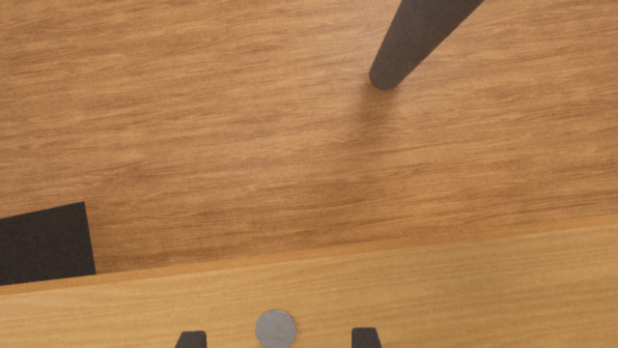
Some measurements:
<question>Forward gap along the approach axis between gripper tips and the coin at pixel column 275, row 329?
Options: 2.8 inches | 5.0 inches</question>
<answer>2.8 inches</answer>
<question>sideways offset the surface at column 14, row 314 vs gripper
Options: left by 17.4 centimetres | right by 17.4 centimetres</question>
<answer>left by 17.4 centimetres</answer>
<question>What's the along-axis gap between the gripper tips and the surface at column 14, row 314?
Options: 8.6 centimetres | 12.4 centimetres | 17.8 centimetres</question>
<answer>8.6 centimetres</answer>
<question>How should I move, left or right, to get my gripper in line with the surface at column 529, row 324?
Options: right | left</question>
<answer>right</answer>
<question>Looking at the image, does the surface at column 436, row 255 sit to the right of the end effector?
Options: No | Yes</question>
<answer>Yes</answer>
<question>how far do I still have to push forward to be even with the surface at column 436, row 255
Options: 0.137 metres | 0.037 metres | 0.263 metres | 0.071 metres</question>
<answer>0.071 metres</answer>
